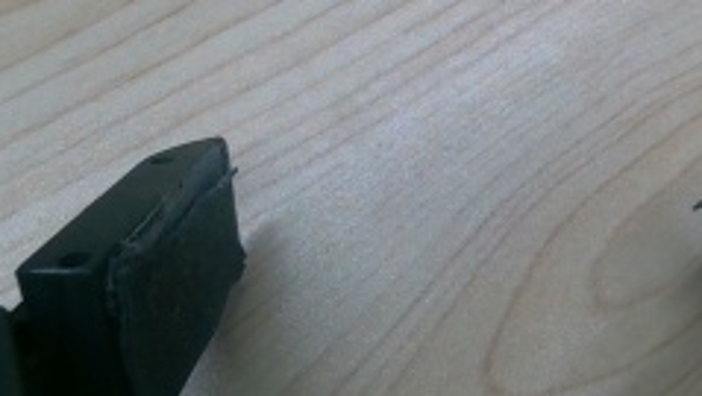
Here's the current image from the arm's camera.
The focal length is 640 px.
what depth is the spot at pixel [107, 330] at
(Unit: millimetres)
68

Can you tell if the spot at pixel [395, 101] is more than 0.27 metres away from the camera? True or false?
false

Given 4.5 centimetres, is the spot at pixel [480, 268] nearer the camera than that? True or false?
false

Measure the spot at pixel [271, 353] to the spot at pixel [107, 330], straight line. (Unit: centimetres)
3.7

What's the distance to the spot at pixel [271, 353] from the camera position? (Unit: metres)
0.101

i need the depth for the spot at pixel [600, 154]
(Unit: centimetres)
10.9

